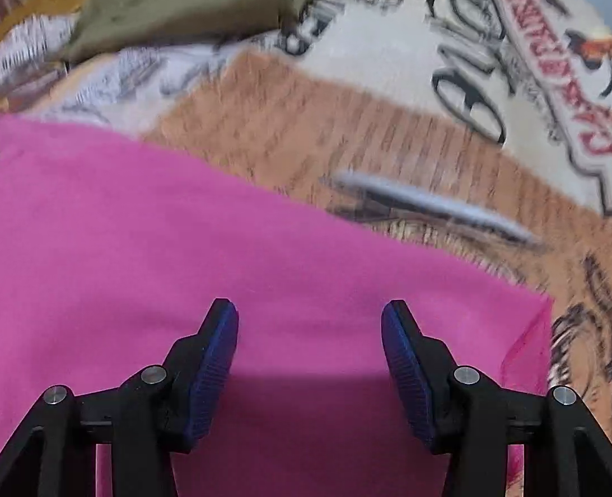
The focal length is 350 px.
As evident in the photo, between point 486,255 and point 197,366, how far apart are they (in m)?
0.135

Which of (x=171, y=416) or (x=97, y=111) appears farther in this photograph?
(x=97, y=111)

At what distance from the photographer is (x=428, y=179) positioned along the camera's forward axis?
0.176m

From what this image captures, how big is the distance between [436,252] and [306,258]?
0.167 ft

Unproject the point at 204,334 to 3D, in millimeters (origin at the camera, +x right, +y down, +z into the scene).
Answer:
(-29, 25, 94)

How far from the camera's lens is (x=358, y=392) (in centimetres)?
10.7

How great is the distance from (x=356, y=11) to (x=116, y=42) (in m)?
0.212

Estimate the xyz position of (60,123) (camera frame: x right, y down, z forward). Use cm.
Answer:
(-13.1, -6.4, 14.1)

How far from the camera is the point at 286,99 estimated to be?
0.195m

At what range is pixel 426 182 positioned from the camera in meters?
0.175

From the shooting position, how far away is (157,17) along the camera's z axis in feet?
0.698

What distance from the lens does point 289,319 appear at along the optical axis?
0.117 metres

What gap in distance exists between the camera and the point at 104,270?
11.2cm

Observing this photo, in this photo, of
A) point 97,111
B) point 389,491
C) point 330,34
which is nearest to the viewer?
point 389,491

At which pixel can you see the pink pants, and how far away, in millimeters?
(121, 256), 117 millimeters

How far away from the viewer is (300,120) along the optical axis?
0.624ft

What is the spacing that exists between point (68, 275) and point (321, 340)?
96mm

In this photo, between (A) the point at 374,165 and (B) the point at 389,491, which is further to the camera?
(A) the point at 374,165
